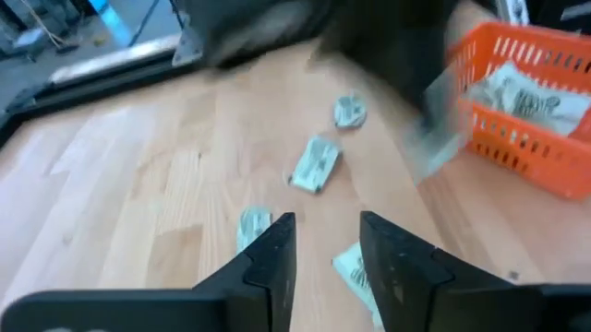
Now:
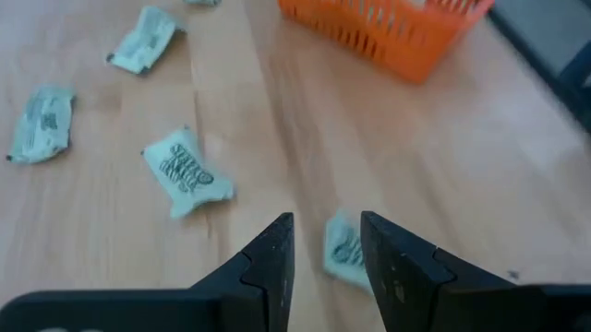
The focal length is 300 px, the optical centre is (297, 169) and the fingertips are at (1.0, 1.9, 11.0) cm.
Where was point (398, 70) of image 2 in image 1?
[547, 185]
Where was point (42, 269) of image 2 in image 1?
out of view
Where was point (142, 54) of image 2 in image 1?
[315, 176]
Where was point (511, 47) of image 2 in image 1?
out of view
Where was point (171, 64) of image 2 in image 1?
[337, 182]
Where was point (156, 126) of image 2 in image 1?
[337, 238]
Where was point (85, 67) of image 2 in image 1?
[272, 188]
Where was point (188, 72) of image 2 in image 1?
[352, 189]
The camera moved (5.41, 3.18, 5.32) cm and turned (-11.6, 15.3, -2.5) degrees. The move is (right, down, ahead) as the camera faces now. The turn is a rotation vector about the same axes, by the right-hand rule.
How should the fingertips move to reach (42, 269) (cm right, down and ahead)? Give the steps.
In image 1: out of view, so can't triangulate
Estimated depth ≈ 14.3 cm
Right of the camera ≈ -12.3 cm
Down from the camera ≈ 4.9 cm
Offset = (right, down, depth) - fingertips = (-12.3, 4.9, 14.3) - (1.0, 1.9, 11.0) = (-13.3, 3.0, 3.3) cm
If I closed now, would that point be between the fingertips? no
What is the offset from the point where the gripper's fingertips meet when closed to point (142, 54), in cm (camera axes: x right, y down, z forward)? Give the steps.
In image 1: (315, 176)
Lens distortion: small
Corrected for the turn = (315, 176) rotated by (11.6, -15.3, 2.5) degrees = (234, 113)
Disparity in x = 234 - 142 = 92 px
Pixels from centre = 234 - 297 = -63 px
Depth = (focal length * move right - pixels from centre * move ahead) / disparity = (300 * 5.41 - (-63) * 5.32) / 92 = (1623 - (-335.16)) / 92 = 1958.16 / 92 = 21.3 cm
Right of the camera = (x - centre x) * depth / focal length = (142 - 297) * 21.3 / 300 = -11.0 cm
Down from the camera = (y - centre y) * depth / focal length = (54 - 169) * 21.3 / 300 = -8.2 cm
Offset = (right, down, depth) - fingertips = (-11.0, -8.2, 21.3) - (1.0, 1.9, 11.0) = (-12.0, -10.1, 10.3) cm
If I closed now, would that point be between the fingertips? no
